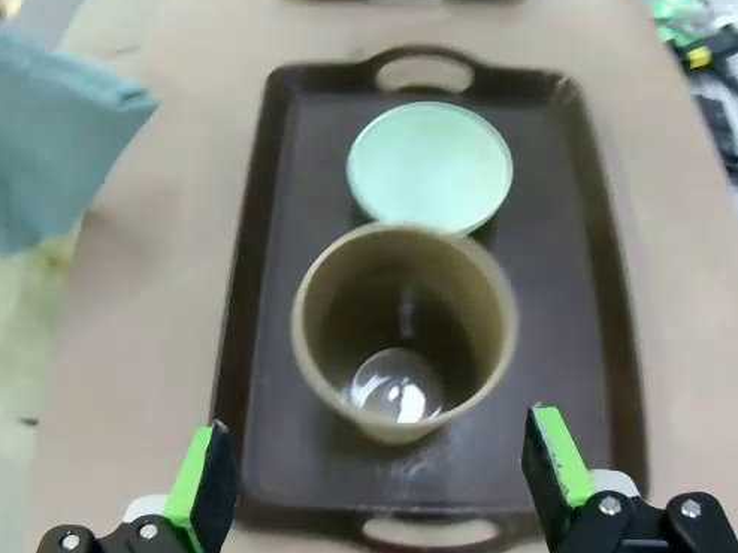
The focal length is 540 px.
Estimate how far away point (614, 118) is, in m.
0.468
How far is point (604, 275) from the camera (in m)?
0.378
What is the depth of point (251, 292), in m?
0.385
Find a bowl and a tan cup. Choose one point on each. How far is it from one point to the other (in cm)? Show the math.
Bowl: pixel (430, 168), depth ≈ 39.2 cm
Tan cup: pixel (405, 329), depth ≈ 34.0 cm
Difference in the image plane ≈ 11.3 cm
Depth difference = 39.2 - 34.0 = 5.2 cm
Total distance = sqrt(difference in the image plane^2 + depth difference^2) = sqrt(11.3^2 + 5.2^2) = 12.4 cm
